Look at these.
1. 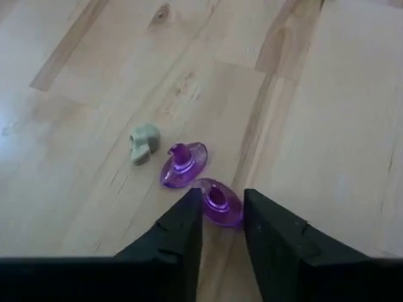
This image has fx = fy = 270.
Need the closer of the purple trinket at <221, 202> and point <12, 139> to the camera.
The purple trinket at <221, 202>
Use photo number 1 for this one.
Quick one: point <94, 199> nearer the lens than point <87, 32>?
Yep
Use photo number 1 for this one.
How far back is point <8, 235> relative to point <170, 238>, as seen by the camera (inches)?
1.8 in
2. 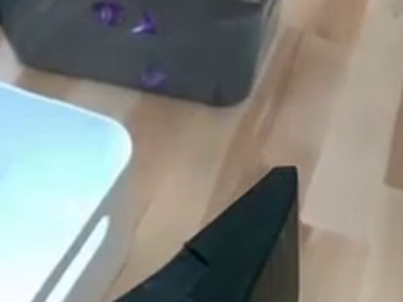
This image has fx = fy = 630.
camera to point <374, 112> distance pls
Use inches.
17.0 in
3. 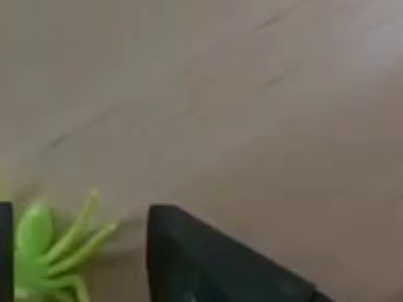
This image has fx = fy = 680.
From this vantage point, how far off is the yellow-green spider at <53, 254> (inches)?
4.6 in
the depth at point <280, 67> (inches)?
4.5 in
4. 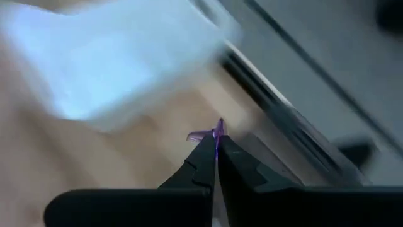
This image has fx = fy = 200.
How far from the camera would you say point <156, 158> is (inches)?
9.3 in
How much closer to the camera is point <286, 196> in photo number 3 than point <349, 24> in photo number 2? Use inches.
14.9 in
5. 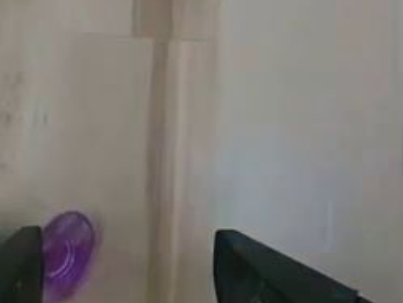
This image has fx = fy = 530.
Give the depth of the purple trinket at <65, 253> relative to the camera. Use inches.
5.0 in
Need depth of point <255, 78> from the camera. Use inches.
5.5 in
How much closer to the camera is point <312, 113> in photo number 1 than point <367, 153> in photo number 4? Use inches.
4.5 in
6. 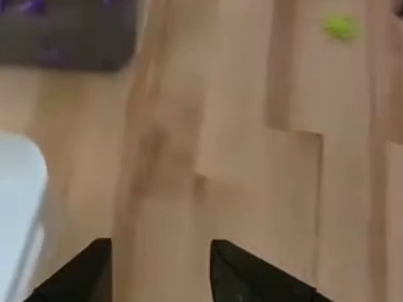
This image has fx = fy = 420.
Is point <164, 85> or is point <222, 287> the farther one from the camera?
Point <164, 85>
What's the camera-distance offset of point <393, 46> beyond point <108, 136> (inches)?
1.9 in
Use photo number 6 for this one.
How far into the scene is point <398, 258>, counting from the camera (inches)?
11.5 in
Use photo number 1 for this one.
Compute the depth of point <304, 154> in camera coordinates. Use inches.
4.6 in
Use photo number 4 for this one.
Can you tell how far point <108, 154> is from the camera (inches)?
9.0 in
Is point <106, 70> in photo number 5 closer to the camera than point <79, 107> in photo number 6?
Yep
